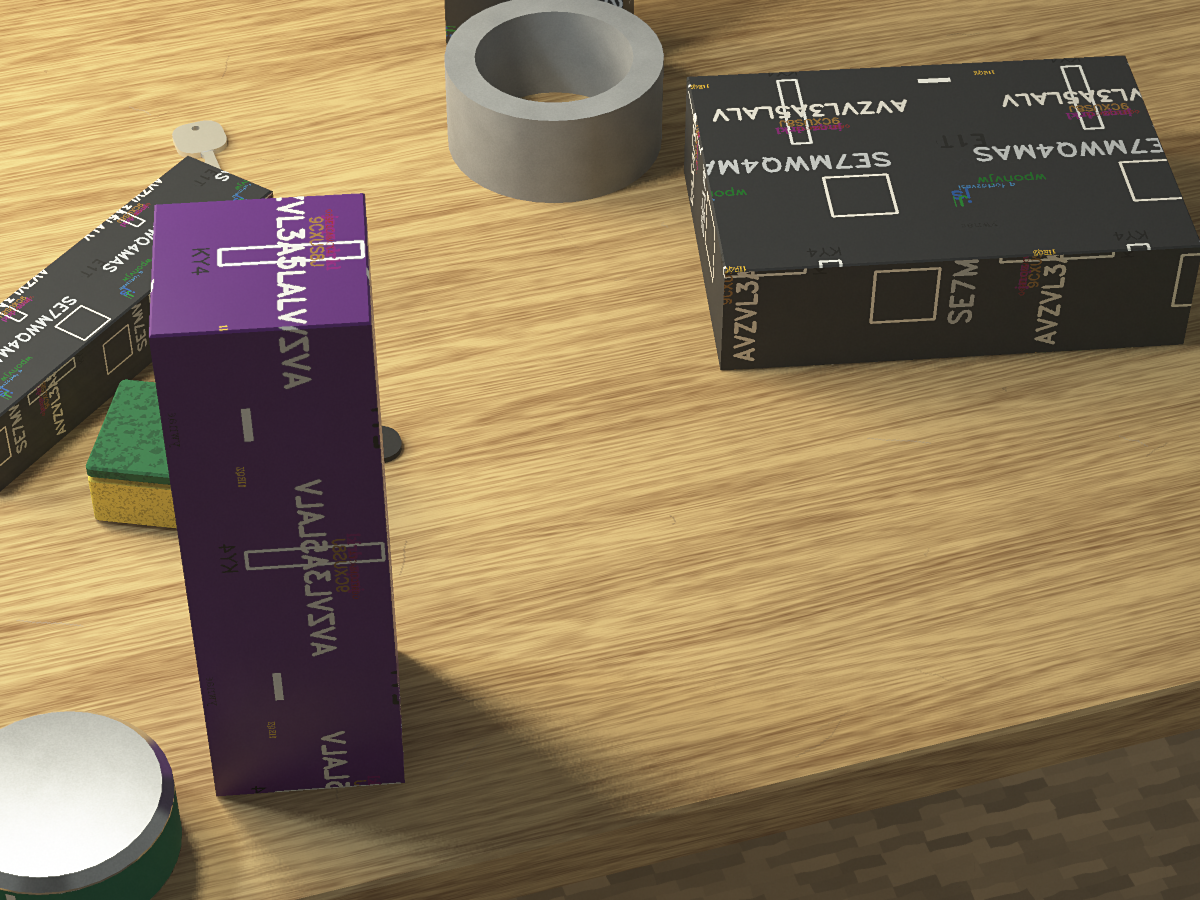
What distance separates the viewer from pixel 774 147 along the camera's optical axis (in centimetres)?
121.5

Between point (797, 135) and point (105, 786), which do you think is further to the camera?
point (797, 135)

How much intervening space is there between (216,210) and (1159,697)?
418 mm

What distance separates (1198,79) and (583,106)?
32.7 cm

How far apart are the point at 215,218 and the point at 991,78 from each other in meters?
0.48

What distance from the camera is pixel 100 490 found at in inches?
43.44

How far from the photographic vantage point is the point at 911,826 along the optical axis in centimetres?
198.0

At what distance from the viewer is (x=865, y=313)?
3.847 feet

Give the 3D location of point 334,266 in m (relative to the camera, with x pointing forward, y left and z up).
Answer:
(0.880, 0.087, 0.060)

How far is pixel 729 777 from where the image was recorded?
101.7cm

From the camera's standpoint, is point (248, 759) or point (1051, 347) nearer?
point (248, 759)

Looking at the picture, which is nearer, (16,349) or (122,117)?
(16,349)

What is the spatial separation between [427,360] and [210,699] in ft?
0.87

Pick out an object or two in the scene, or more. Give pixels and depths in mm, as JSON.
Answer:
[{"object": "key", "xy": [200, 140], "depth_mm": 1308}]

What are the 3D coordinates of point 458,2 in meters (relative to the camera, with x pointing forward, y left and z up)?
(1.339, 0.071, 0.223)

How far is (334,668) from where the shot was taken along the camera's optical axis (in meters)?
0.97

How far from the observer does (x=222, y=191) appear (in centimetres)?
122.1

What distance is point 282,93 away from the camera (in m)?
1.34
